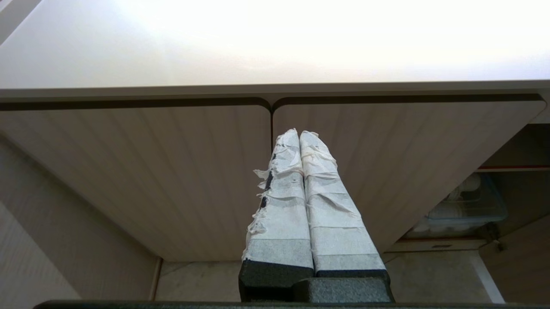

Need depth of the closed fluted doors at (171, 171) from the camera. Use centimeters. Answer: Roughly 54.4 cm from the viewpoint.
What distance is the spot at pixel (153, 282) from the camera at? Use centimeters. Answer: Estimated at 107.2 cm.
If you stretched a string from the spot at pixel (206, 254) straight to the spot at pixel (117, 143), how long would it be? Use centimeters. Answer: The distance is about 69.3 cm.
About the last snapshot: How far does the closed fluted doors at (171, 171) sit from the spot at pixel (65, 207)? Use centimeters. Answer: 30.3 cm
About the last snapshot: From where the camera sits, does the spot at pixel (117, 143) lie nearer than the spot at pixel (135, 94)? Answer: no
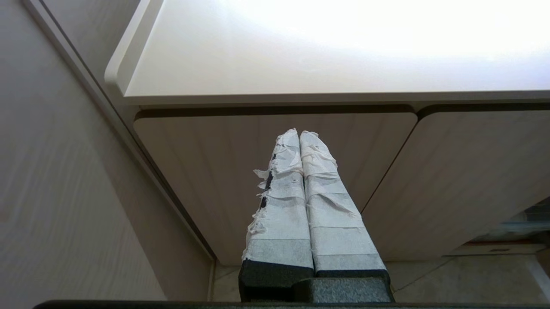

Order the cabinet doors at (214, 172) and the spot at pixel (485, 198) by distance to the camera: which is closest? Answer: Looks like the cabinet doors at (214, 172).
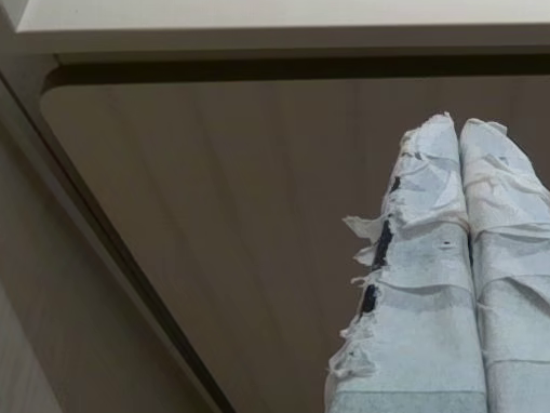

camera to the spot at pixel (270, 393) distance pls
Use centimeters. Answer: The camera is 85.9 cm from the spot at pixel (270, 393).
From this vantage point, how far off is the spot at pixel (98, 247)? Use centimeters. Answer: It's about 61.3 cm away.
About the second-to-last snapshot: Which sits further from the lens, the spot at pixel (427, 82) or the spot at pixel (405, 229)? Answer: I'd go with the spot at pixel (405, 229).
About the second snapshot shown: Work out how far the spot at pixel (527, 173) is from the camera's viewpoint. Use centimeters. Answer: It's 54.8 cm away.
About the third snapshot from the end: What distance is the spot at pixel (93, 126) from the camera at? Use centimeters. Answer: About 43.1 cm.
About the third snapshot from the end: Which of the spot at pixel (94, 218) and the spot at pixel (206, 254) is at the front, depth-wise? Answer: That's the spot at pixel (94, 218).
